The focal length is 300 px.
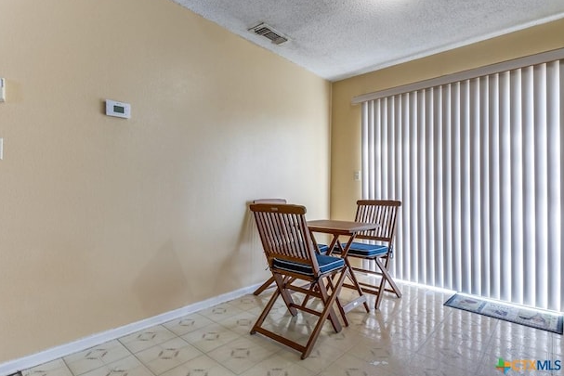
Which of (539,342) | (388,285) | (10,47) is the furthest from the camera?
(388,285)

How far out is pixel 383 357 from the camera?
1845 mm

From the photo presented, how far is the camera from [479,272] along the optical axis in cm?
289

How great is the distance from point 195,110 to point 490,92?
2.73m

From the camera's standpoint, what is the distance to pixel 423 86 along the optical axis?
10.5ft

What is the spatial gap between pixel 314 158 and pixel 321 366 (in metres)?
2.56

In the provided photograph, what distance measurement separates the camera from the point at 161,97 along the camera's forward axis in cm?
231

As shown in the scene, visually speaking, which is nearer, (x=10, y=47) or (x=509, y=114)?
(x=10, y=47)

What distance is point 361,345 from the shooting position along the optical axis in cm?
199

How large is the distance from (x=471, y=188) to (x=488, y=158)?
12.3 inches

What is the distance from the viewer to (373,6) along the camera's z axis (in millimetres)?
2384

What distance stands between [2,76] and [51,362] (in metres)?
1.68

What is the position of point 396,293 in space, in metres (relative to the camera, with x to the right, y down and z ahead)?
(1.09, 1.01, 2.87)

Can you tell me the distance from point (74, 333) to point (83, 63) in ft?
5.73

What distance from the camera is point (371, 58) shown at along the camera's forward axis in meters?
3.35

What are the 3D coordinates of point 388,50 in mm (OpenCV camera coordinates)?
(1127, -1453, 3160)

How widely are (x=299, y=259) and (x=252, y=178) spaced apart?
4.16 ft

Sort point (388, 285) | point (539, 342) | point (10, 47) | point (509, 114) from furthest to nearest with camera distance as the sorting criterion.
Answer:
point (388, 285)
point (509, 114)
point (539, 342)
point (10, 47)

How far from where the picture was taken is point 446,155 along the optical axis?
309cm

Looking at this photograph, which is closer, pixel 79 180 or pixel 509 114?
pixel 79 180

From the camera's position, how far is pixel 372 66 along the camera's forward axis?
11.8 ft

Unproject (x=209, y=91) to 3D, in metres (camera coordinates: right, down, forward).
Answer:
(-0.65, -0.86, 2.65)
